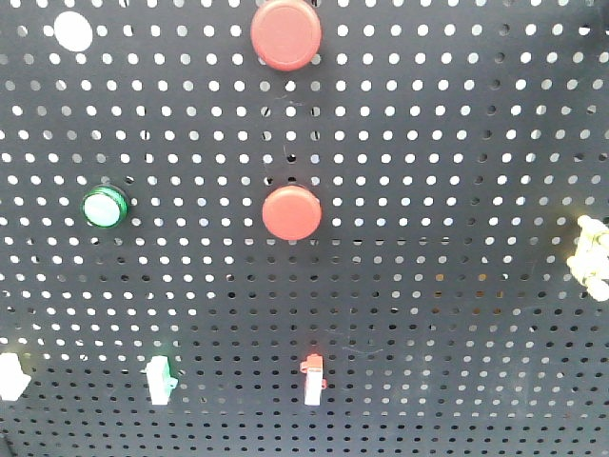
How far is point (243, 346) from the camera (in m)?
0.38
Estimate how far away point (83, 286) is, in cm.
36.0
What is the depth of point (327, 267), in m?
0.35
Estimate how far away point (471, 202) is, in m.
0.33
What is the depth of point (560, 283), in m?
0.36
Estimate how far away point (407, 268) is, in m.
0.35
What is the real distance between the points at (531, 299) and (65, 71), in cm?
36.5
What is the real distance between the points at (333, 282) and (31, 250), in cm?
22.5
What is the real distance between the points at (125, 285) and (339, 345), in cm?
17.6
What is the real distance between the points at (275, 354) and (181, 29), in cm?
25.2
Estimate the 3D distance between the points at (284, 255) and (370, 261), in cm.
6.3
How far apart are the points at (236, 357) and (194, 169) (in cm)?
16.4
